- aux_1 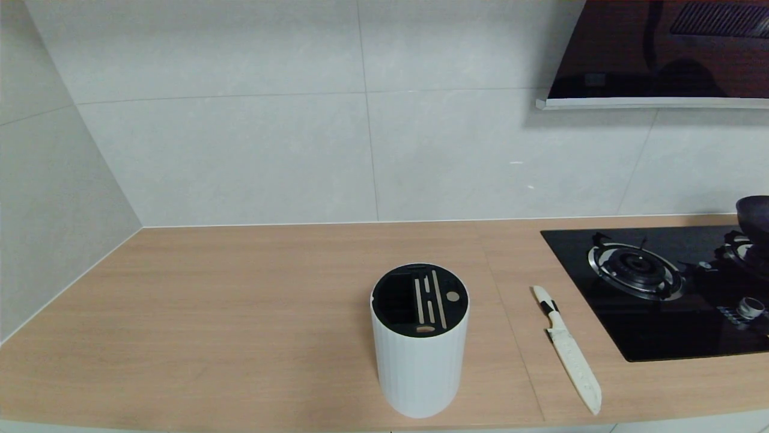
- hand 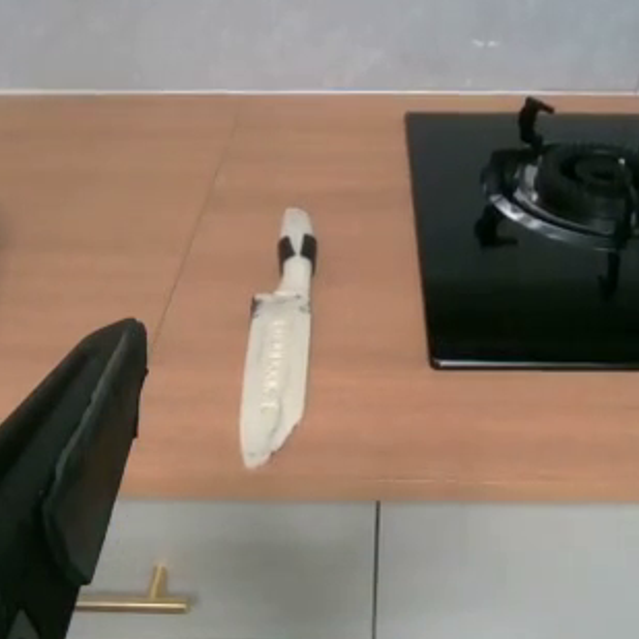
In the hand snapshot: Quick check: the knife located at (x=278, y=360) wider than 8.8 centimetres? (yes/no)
no
